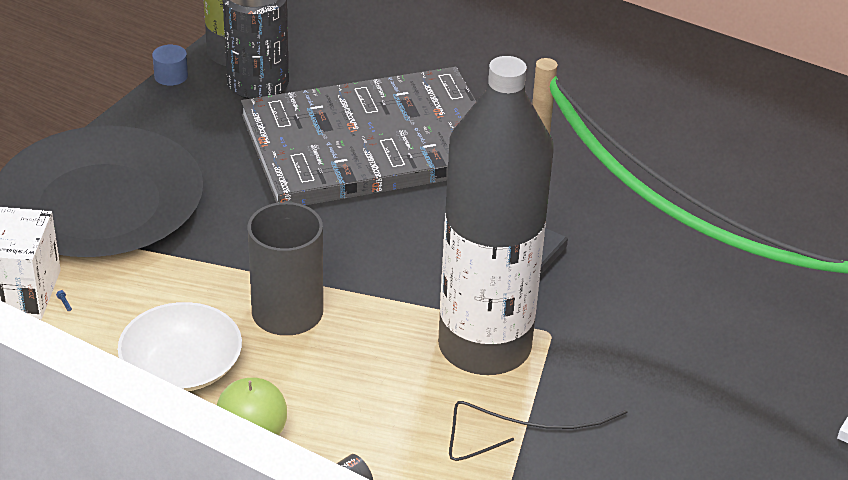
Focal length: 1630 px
[INFO] depth to the book at 357,135 (meters): 1.72
[INFO] lens-to-spot at 15,167 distance (meters): 1.66
[INFO] the bottle at 494,226 depth from viewpoint (meters): 1.37
[INFO] camera-to-mug at 286,271 distance (meters): 1.46
[INFO] distance camera to the spot at 179,278 (meters): 1.57
